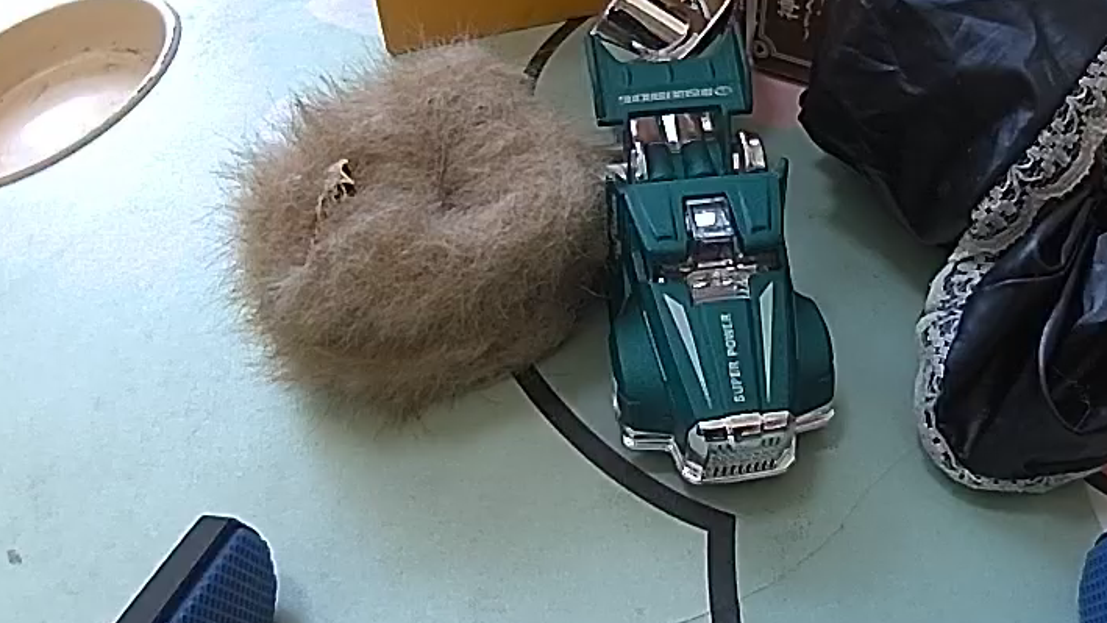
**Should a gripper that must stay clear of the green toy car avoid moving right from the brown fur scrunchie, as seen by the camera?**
Yes

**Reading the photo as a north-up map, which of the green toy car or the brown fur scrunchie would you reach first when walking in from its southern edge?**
The green toy car

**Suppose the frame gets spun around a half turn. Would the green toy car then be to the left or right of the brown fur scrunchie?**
Left

